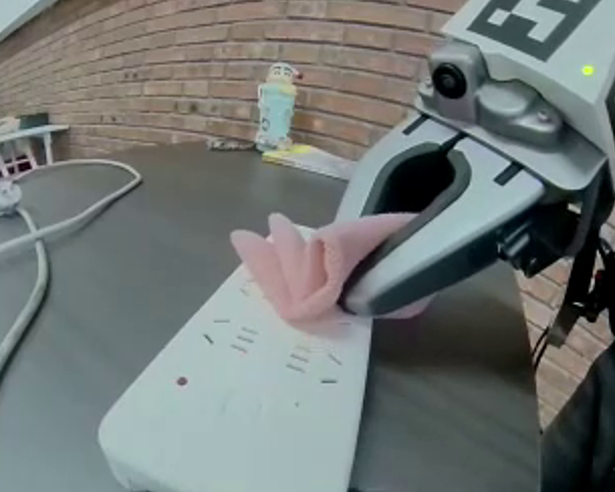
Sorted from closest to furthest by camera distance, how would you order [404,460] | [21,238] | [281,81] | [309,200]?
[404,460]
[21,238]
[309,200]
[281,81]

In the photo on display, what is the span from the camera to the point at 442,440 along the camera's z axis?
0.13 m

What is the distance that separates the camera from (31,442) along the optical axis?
0.08m

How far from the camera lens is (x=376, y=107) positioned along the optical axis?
2.601 feet

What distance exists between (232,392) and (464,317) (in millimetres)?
223

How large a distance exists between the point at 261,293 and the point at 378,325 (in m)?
0.09

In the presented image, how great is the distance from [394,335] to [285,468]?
0.471ft

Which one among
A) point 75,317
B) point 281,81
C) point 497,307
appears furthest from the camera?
point 281,81

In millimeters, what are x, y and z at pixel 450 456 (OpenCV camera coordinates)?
(76, 96, 123)

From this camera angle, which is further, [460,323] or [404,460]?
[460,323]

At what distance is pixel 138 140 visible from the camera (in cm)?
122.4

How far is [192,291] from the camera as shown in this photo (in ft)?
0.66

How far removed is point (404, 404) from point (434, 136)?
143 mm

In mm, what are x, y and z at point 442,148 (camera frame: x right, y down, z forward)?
(69, -52, 162)

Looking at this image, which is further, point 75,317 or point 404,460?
point 75,317

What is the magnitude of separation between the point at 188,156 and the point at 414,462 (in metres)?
0.69

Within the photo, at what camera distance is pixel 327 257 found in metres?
0.13

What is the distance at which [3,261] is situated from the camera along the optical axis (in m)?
0.19

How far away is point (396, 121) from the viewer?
0.78m

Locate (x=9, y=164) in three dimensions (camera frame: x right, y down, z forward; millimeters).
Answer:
(-1625, -615, 1297)

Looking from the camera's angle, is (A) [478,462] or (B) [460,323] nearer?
(A) [478,462]

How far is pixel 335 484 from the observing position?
0.245ft

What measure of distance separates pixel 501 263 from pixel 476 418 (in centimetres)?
32.4
